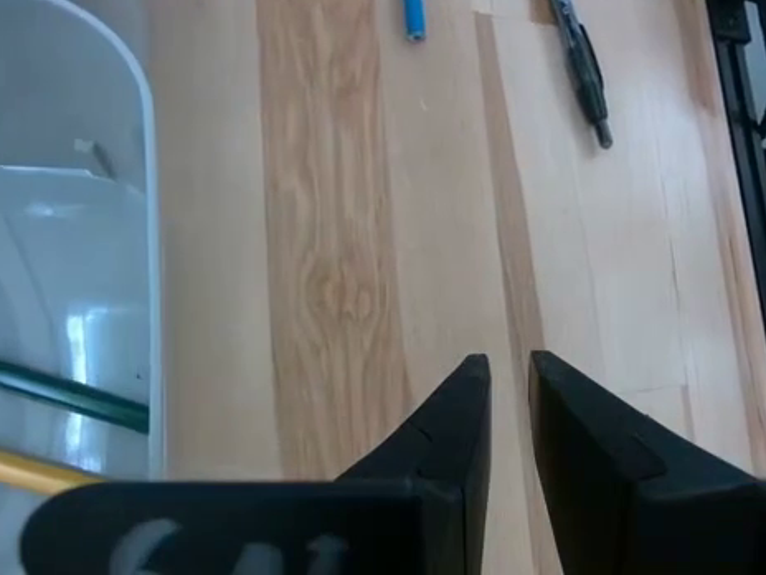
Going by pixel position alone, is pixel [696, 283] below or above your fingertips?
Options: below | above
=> above
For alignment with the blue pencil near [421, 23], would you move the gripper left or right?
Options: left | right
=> left
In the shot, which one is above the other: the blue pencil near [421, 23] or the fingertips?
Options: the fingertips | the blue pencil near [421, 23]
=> the blue pencil near [421, 23]
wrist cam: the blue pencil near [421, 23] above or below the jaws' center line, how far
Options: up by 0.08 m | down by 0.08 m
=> up by 0.08 m
